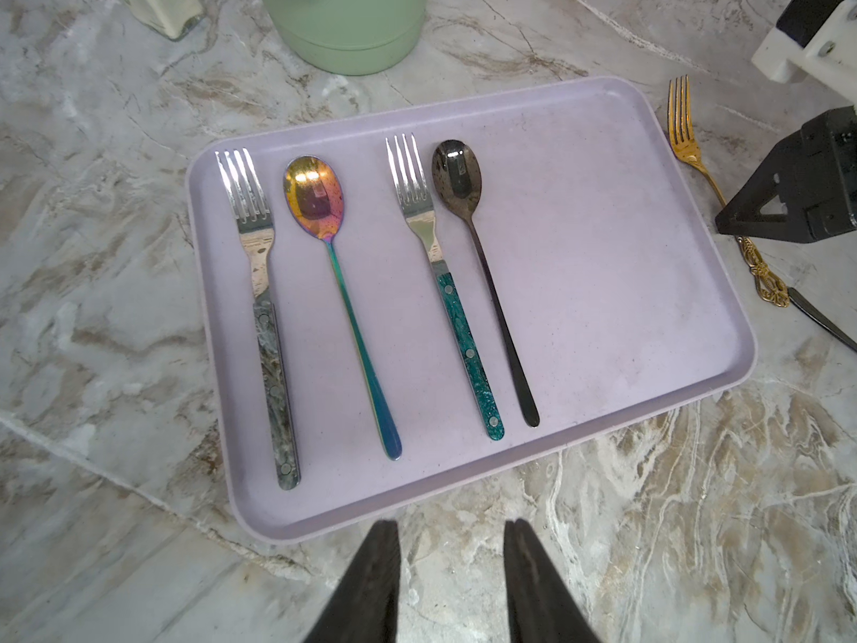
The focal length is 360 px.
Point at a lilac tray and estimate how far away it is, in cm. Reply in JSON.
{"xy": [616, 277], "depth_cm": 28.5}
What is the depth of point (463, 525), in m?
0.233
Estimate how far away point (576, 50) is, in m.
0.340
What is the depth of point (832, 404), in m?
0.283
